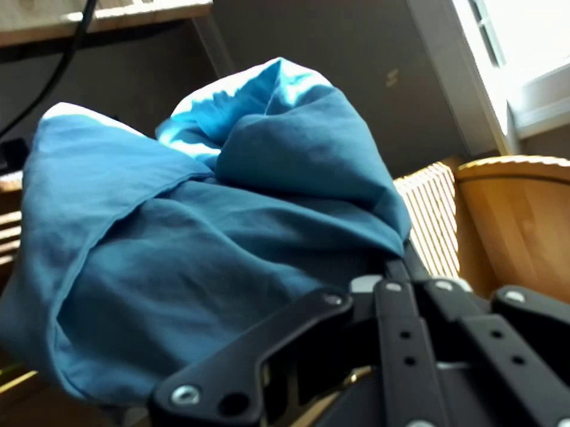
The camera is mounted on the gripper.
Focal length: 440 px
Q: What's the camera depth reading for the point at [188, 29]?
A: ~4.6 ft
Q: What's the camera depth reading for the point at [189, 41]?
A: ~4.5 ft
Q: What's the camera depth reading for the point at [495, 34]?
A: ~2.6 ft
